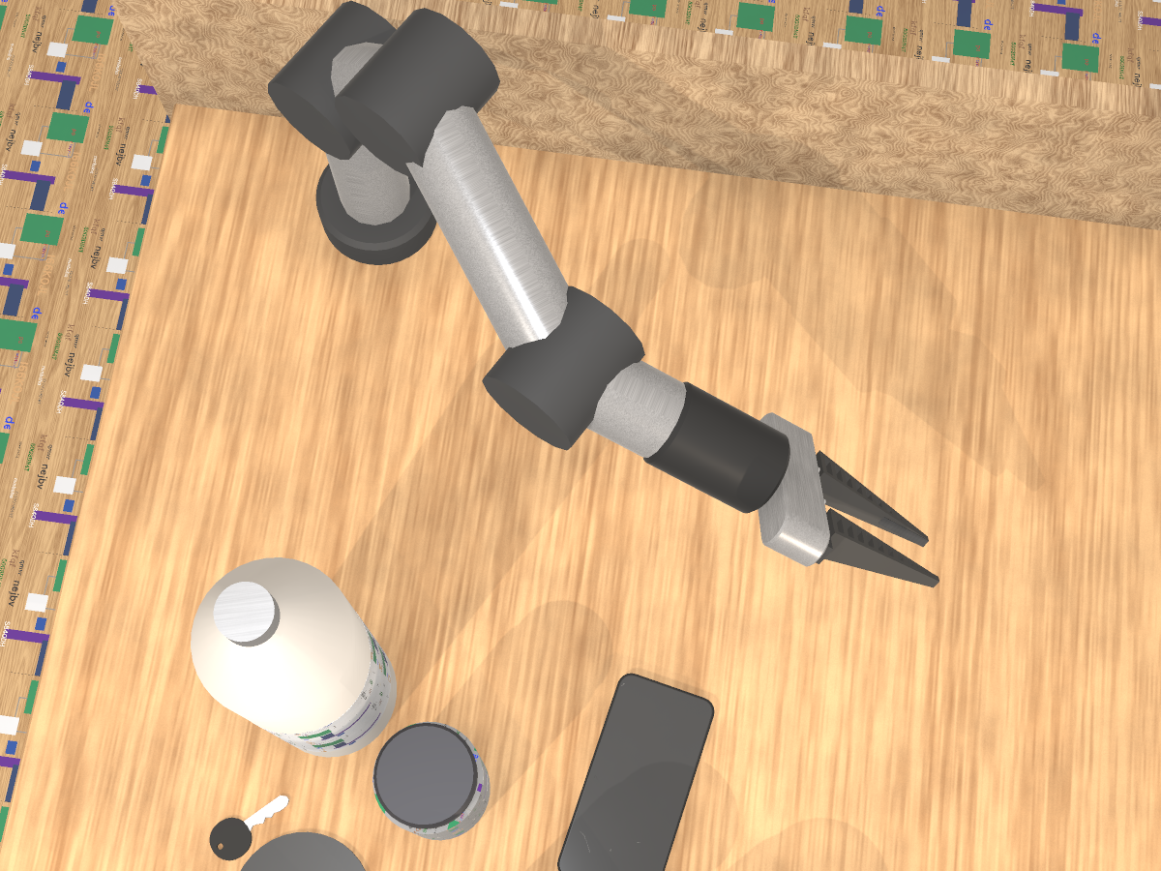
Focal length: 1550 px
Query: Could you estimate how far the key @ [240, 830] is from the camera?
Result: approx. 1031 mm
Query: Is the camera more than 700 mm away from the jar @ [431, 781]?
Result: yes
Query: Which is nearer in depth, the bottle @ [293, 657] or point [845, 143]?
Result: the bottle @ [293, 657]
Query: What's the camera's distance to point [362, 164]?
Result: approx. 1030 mm
Query: Say the depth of point [840, 454].
Result: approx. 1114 mm
